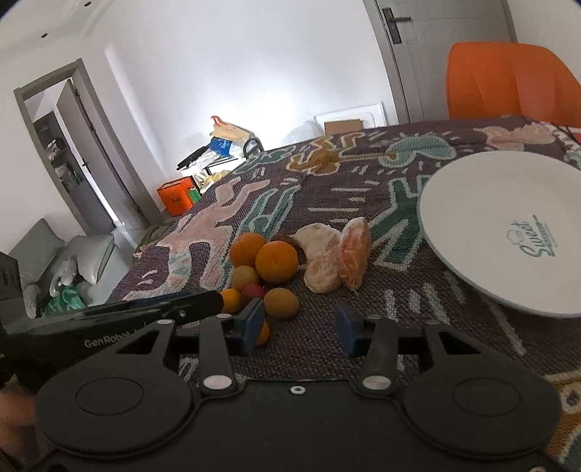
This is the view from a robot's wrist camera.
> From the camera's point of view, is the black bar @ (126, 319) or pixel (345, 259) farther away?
pixel (345, 259)
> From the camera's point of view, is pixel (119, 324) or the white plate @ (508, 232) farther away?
the white plate @ (508, 232)
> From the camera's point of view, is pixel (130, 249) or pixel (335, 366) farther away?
pixel (130, 249)
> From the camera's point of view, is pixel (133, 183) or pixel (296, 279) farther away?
pixel (133, 183)
